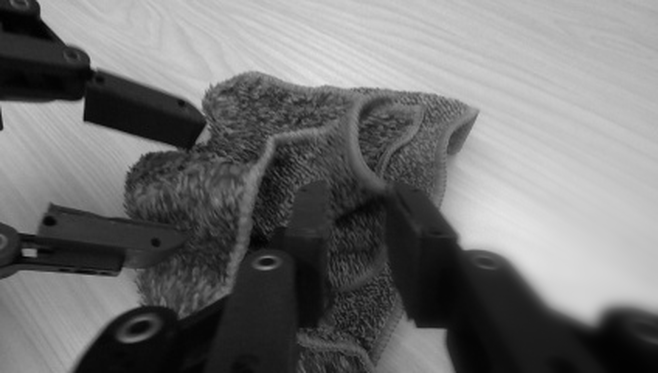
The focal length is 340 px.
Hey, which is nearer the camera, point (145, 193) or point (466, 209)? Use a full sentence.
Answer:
Of point (145, 193) and point (466, 209), the camera is closer to point (145, 193).
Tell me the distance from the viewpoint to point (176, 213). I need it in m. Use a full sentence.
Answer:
Relative to the camera, point (176, 213) sits at a depth of 0.104 m.
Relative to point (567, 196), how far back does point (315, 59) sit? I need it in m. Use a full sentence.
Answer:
Point (315, 59) is more remote from the camera than point (567, 196) by 0.056 m.
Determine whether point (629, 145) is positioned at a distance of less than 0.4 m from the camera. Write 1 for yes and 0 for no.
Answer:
1
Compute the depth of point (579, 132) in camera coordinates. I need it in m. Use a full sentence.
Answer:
From the lens, point (579, 132) is about 0.196 m away.
